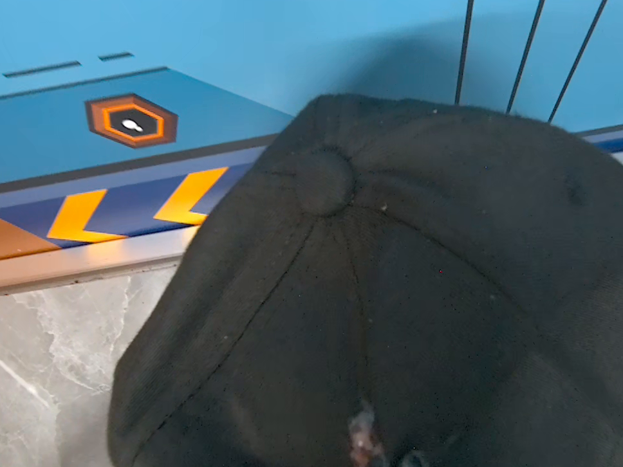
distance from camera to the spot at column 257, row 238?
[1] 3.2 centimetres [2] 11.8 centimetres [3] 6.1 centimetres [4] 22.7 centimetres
[2]
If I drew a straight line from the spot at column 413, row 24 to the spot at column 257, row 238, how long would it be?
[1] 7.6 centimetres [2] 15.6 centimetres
[2]
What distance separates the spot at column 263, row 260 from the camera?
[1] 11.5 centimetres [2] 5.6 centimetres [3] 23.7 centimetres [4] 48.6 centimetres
[1]
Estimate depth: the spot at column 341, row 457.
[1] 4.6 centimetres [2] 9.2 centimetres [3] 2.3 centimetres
[2]
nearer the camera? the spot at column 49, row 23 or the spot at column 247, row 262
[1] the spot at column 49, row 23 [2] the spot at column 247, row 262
[2]
